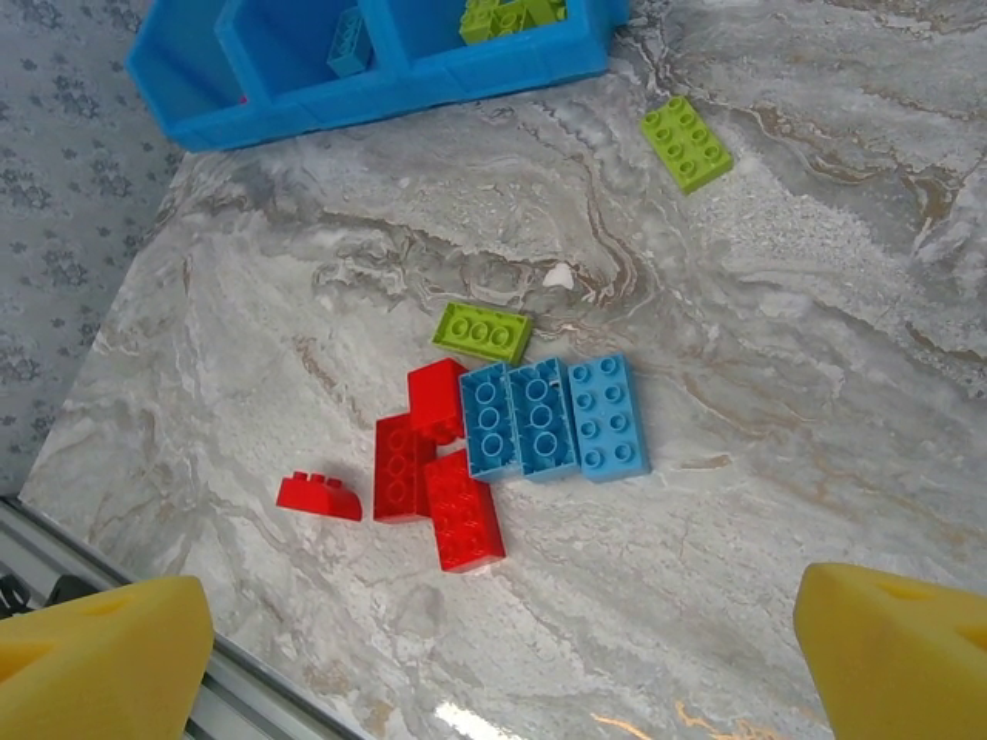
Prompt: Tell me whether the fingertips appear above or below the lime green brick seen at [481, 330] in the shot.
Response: The fingertips appear below the lime green brick seen at [481, 330] in the shot.

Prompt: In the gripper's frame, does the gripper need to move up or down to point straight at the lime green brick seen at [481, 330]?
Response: Move down.

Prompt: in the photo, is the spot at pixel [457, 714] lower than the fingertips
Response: Yes.

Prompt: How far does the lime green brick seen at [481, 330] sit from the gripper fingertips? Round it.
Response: Looks like 12 in.

